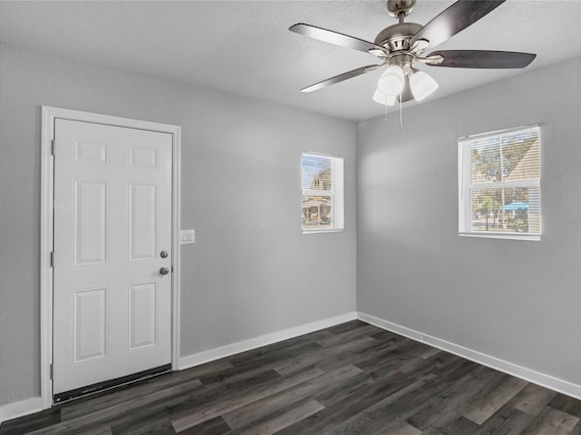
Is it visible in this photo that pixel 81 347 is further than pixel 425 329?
No

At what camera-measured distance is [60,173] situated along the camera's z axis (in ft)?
8.26

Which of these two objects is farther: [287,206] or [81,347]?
[287,206]

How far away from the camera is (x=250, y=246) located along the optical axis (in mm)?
3485

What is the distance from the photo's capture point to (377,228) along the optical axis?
4.12 meters

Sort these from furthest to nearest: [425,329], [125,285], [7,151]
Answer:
[425,329] → [125,285] → [7,151]

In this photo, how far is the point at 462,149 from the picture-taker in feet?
10.9

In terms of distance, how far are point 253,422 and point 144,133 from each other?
2.40 meters

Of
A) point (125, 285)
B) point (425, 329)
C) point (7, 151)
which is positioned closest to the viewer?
point (7, 151)

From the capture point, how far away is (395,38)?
1652mm

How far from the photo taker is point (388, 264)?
4.00 metres

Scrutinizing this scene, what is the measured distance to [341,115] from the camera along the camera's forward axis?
13.4 feet

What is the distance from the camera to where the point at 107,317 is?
2.71m

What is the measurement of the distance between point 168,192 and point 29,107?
1.11m

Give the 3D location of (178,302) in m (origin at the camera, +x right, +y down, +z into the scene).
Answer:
(-1.00, 0.77, 3.04)

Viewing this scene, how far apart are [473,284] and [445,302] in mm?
363

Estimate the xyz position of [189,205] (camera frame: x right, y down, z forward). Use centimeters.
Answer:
(-92, -11, 310)

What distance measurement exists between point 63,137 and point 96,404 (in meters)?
1.99

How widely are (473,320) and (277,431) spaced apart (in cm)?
214

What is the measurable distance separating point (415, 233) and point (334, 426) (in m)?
2.19

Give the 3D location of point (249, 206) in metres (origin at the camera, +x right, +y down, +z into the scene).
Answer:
(-0.43, -0.11, 3.48)

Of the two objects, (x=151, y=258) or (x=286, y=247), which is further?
(x=286, y=247)

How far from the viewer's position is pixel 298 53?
8.19 feet
